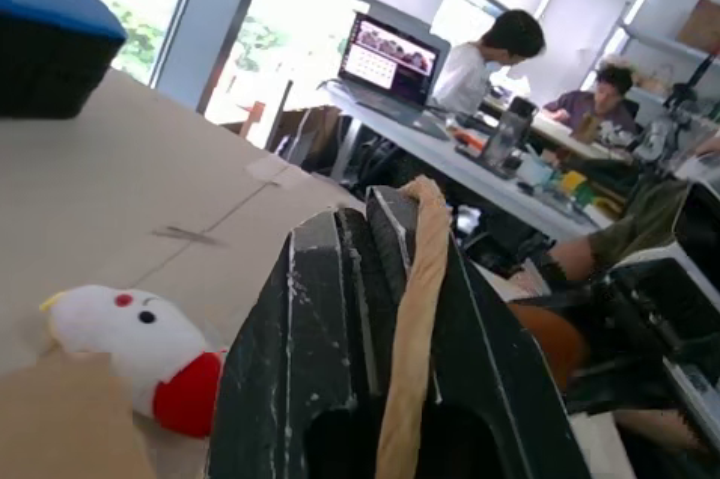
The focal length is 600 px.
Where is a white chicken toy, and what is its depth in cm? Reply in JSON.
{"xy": [158, 353], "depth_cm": 27.9}
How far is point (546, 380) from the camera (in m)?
0.061
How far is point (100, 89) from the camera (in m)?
0.680
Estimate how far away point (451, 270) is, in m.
0.070
